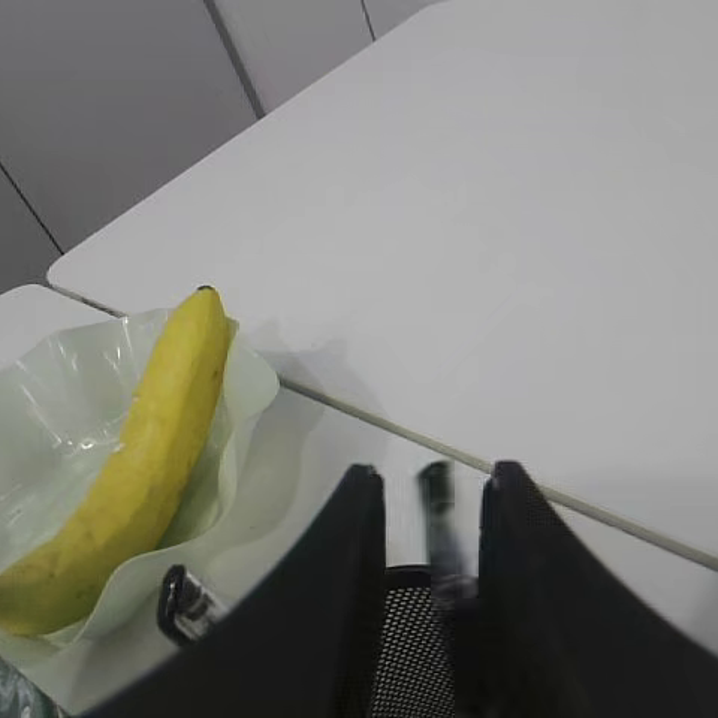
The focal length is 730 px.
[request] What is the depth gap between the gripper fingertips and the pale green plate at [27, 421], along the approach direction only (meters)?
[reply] 0.278 meters
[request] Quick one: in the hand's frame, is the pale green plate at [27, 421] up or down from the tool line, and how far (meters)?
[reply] 0.153 meters down
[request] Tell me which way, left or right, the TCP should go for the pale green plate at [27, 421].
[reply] left
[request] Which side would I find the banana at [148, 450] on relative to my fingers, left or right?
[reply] left
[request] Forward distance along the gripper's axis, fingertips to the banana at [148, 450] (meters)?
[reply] 0.214 meters
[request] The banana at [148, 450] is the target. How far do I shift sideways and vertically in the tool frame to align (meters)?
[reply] 0.135 meters left, 0.133 meters down
